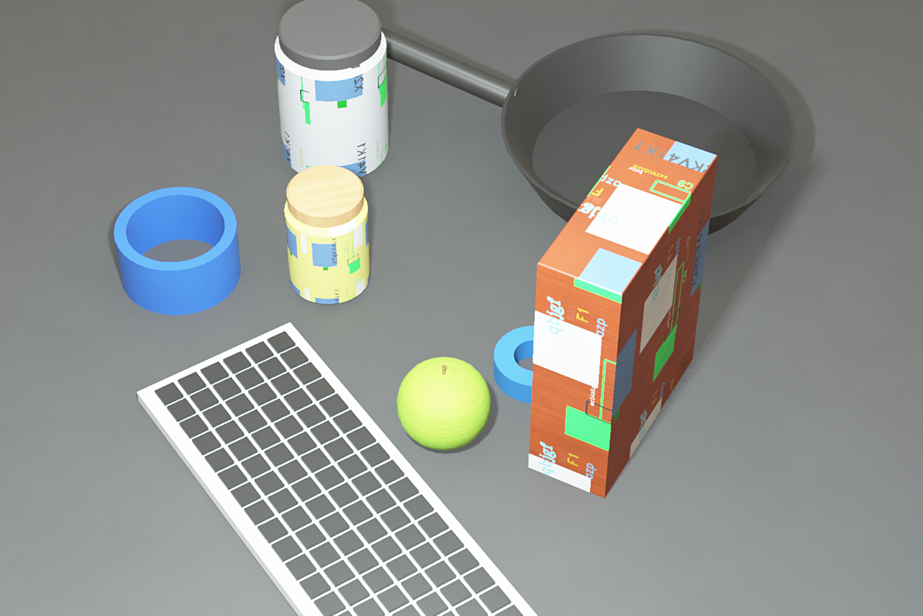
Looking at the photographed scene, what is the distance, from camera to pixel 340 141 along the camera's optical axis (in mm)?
1669

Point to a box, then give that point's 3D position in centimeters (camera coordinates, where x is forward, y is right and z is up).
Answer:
(619, 310), at (133.8, 10.2, -0.2)

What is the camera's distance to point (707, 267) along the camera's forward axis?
1.64 meters

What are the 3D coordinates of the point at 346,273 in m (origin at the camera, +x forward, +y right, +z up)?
(1.582, -0.088, 0.027)

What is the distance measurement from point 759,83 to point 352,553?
0.58 metres

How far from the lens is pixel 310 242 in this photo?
155.6 centimetres

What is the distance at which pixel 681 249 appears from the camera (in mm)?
1422

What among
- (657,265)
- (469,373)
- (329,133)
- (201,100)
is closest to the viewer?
(657,265)

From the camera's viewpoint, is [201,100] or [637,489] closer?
[637,489]

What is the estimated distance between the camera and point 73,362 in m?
1.56

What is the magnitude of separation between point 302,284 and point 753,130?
41.5cm

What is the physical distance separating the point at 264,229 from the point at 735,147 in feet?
1.31

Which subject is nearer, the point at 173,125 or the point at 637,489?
the point at 637,489

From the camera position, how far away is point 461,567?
1409 millimetres

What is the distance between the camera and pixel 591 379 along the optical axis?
1396mm

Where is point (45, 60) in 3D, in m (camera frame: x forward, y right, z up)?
(1.817, -0.365, 0.217)

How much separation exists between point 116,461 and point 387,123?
38.5 centimetres

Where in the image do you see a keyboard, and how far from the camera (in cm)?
[321, 488], 146.1 cm

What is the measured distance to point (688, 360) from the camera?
155.7 cm
